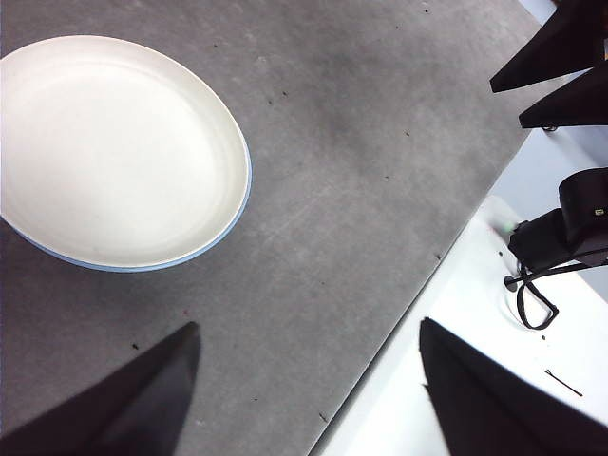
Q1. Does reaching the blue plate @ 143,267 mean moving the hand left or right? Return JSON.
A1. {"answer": "left"}

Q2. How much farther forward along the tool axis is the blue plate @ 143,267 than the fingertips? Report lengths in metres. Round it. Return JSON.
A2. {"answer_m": 0.17}

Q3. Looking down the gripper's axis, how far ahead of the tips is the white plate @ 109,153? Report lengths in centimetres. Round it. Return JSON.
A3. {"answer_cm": 24}

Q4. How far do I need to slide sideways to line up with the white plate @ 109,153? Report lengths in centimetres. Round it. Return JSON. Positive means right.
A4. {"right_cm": -16}

